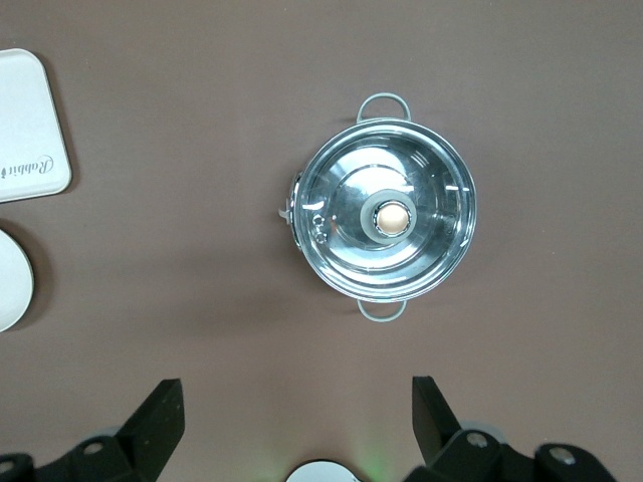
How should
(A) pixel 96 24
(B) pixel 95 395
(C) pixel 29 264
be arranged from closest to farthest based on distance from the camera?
(A) pixel 96 24 < (C) pixel 29 264 < (B) pixel 95 395

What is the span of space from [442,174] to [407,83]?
17.5cm

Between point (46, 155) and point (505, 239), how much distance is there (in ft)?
2.492

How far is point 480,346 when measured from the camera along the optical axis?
679 millimetres

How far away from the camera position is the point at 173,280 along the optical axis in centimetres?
65.5

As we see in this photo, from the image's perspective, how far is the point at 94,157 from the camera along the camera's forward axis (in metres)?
0.621

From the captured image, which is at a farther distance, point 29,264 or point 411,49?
point 29,264

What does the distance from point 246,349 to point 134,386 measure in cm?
21.4

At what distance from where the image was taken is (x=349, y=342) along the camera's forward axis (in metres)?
0.677

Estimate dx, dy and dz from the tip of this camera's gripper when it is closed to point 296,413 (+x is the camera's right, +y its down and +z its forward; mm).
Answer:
(-38, 247, 533)

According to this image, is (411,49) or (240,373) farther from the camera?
(240,373)

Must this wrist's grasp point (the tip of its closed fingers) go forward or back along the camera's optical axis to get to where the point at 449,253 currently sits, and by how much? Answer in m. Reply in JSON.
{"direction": "forward", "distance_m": 0.368}

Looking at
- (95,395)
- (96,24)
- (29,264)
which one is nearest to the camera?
(96,24)

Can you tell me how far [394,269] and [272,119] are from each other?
30.0cm

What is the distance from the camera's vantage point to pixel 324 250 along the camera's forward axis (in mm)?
549

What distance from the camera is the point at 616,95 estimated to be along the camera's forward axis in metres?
0.610

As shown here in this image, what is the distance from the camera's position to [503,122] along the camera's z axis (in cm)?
61.6

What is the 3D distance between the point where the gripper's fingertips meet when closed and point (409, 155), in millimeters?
433

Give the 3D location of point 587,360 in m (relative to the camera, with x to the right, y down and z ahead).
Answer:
(0.468, 0.211, 0.685)

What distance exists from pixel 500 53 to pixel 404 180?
259mm

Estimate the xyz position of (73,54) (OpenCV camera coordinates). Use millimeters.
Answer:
(-386, -290, 595)

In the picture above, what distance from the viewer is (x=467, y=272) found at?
2.154 feet

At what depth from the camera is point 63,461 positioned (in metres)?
0.100

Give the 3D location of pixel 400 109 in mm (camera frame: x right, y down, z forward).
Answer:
(120, -210, 612)

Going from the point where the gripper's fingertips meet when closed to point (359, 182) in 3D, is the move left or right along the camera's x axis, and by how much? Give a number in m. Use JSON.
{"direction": "right", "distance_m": 0.061}

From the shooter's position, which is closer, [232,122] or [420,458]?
[232,122]

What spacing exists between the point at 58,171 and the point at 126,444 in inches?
25.61
